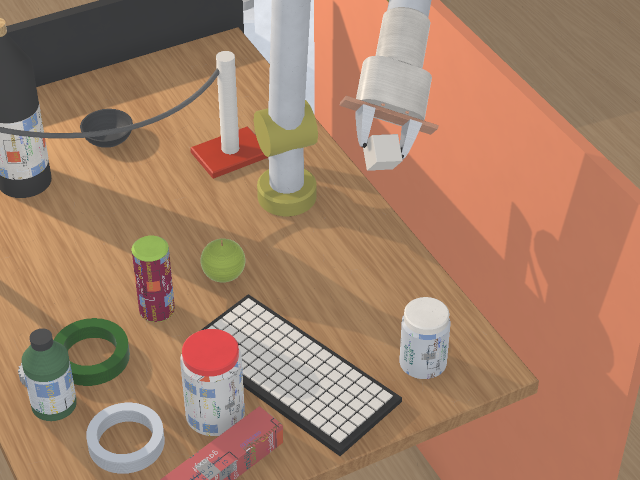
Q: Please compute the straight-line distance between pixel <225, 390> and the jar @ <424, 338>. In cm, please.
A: 29 centimetres
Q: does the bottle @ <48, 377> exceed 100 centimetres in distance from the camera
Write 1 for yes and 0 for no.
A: 1
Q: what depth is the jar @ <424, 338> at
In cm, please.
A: 195 centimetres
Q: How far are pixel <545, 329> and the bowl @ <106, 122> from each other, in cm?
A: 82 centimetres
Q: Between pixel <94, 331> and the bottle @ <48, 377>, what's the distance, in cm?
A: 18 centimetres
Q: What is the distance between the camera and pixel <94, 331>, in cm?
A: 206 centimetres
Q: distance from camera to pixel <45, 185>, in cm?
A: 230 centimetres
